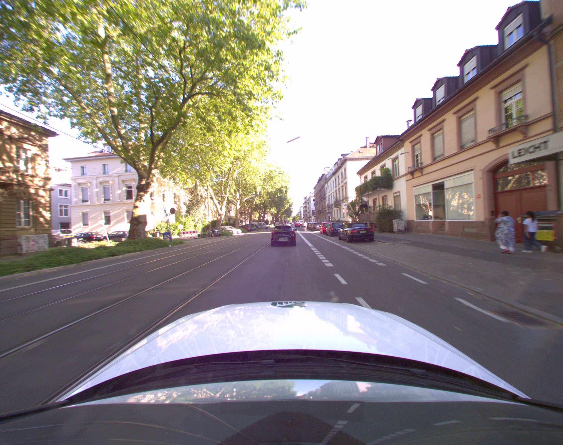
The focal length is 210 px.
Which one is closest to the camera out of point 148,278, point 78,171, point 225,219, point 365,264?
point 148,278

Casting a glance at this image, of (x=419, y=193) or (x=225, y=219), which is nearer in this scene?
(x=419, y=193)

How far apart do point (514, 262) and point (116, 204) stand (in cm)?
4079

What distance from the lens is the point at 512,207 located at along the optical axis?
1001 centimetres

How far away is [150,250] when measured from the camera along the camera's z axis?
15.0 metres

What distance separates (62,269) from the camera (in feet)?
30.1

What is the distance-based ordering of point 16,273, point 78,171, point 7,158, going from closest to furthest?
point 16,273, point 7,158, point 78,171

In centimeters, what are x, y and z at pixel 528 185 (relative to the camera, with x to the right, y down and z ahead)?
(1272, -187, 1103)

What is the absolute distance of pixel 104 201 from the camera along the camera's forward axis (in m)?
32.0

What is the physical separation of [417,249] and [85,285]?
12.4m

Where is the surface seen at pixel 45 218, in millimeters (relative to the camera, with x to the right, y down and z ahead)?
(-20978, -236, 18395)

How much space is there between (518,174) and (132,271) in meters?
16.8

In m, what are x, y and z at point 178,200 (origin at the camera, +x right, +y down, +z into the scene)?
(-20.96, -4.07, 41.36)

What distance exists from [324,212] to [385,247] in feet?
172

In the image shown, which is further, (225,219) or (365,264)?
(225,219)

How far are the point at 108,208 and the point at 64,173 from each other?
28737 mm

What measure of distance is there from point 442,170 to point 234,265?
14.7 meters

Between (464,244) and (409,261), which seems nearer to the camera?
(409,261)

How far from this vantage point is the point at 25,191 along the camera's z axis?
56.2 ft

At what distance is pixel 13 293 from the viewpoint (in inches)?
218

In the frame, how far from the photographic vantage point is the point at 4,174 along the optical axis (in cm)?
1569

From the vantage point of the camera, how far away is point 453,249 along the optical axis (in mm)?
8828

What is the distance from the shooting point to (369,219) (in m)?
23.7
